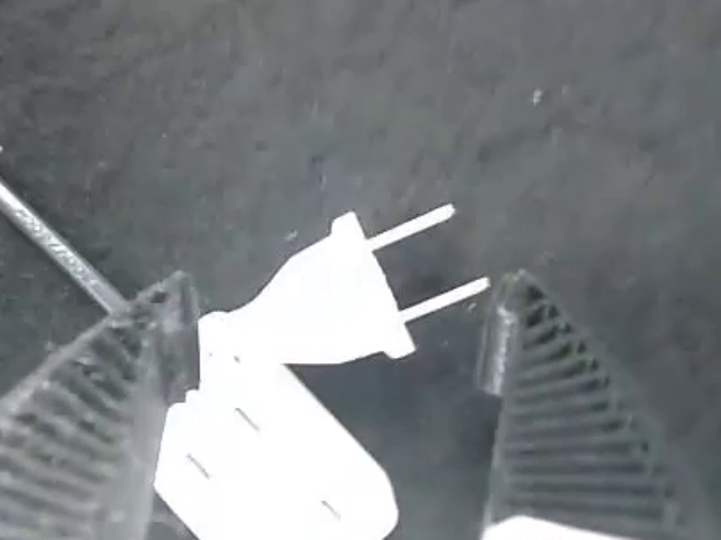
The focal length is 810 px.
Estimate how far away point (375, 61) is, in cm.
15.5
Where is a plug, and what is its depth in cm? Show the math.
Position in the image: (325, 310)
Edges: (333, 225), (348, 360)
Apparent span = sqrt((348 - 333)^2 + (360 - 225)^2) = 136 px
Physical span: about 2.6 cm
Depth = focal length * physical span / apparent span = 810 * 2.6 / 136 = 15.5 cm
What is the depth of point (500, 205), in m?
0.15
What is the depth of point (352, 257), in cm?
15.5
